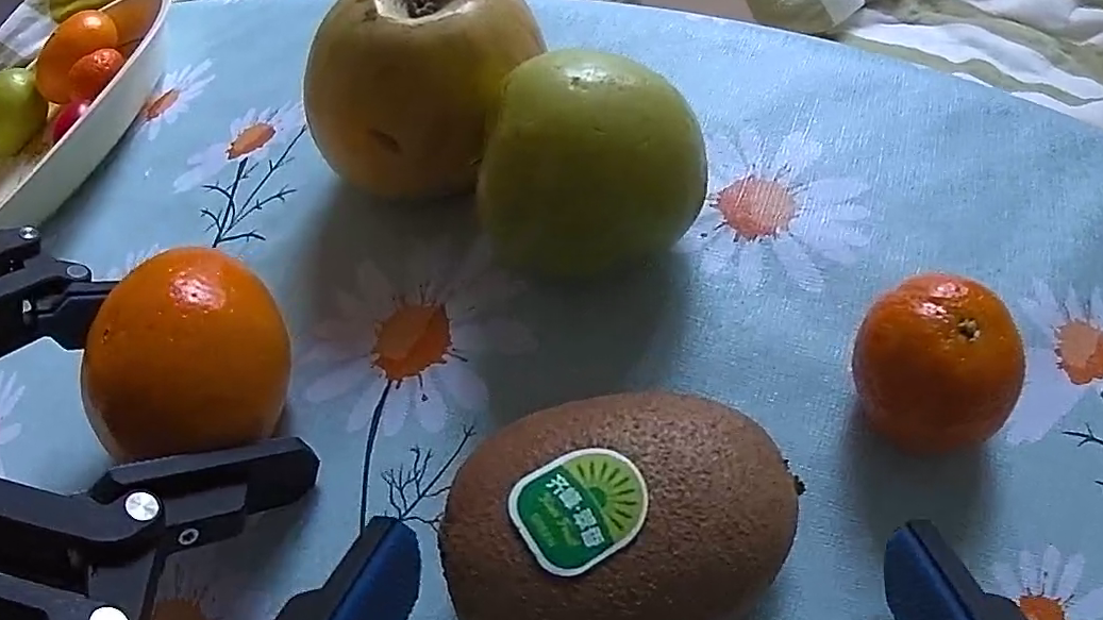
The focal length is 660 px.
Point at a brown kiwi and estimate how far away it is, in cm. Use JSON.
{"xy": [620, 528], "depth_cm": 9.7}
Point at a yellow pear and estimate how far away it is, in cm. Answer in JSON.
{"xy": [418, 91], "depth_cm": 14.2}
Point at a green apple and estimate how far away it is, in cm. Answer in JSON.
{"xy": [594, 161], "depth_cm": 12.7}
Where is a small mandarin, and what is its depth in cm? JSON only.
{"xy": [939, 363], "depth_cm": 11.5}
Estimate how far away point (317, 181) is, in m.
0.19
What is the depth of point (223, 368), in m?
0.12
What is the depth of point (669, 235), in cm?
14.5
